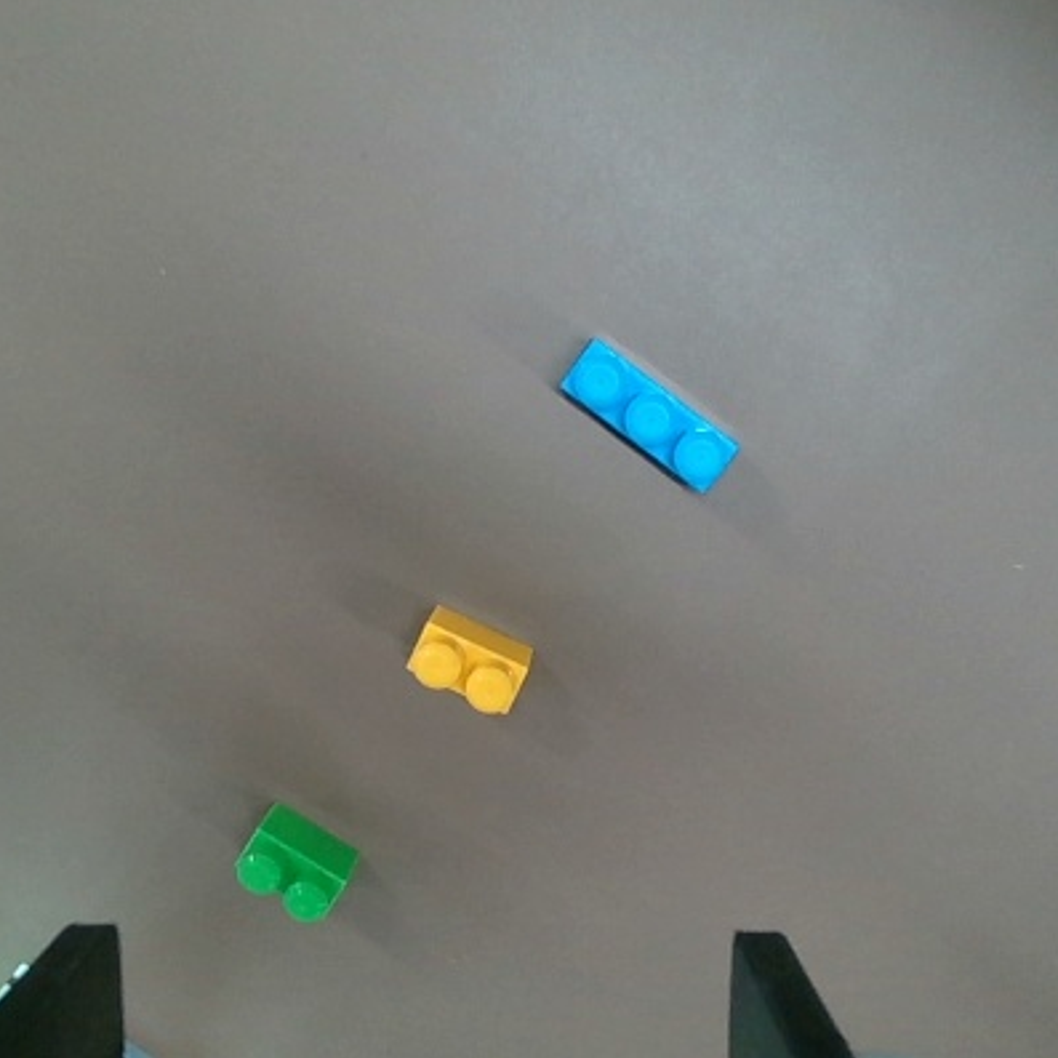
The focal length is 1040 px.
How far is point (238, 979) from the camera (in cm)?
68.3
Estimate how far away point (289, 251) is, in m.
0.57
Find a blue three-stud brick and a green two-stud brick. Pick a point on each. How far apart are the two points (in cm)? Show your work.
Blue three-stud brick: pixel (648, 414), depth ≈ 52.4 cm
Green two-stud brick: pixel (297, 864), depth ≈ 61.1 cm
Difference in the image plane ≈ 32.0 cm
Depth difference = 61.1 − 52.4 = 8.7 cm
Distance = √(difference in the image plane² + depth difference²) = √(32.0² + 8.7²) = 33.2 cm
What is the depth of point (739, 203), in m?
0.55
